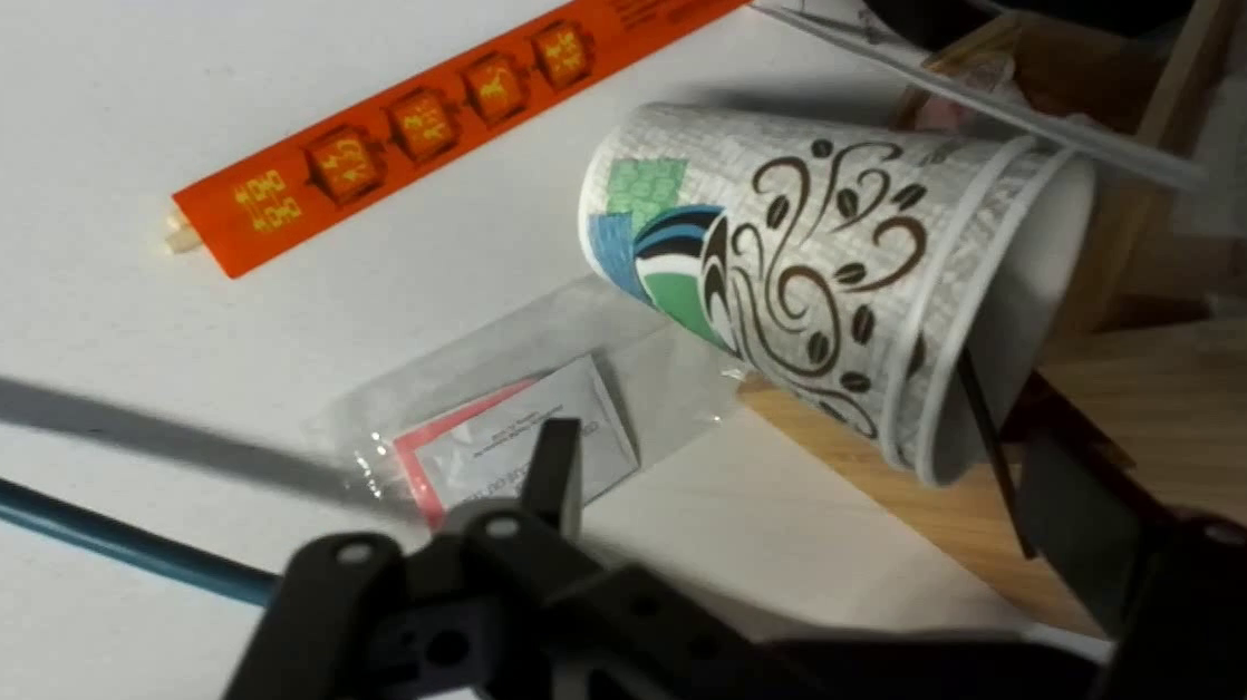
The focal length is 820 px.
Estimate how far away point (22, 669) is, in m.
0.209
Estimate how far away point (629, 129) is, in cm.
24.1
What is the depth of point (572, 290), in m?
0.275
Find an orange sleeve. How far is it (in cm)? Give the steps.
Pixel: (471, 120)
Endpoints: (449, 59), (488, 141)
Size in pixels = √((488 − 449)² + (141 − 59)²) = 91 px
Physical size ≈ 2.8 cm
Depth = focal length × physical size ÷ size in pixels = 820 × 2.8 ÷ 91 = 25.2 cm
